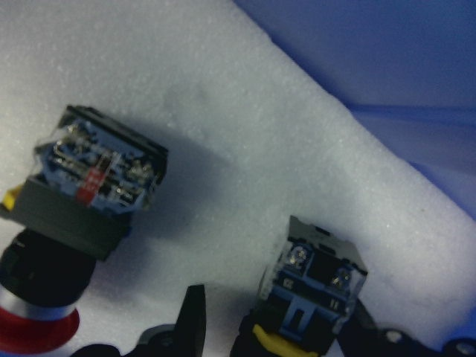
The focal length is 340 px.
the yellow button seen at <309, 297> offset from gripper (L/R) - right: 1.3 centimetres
the red button seen at <37, 332> lateral position vs fingertips - left: 8.0 centimetres
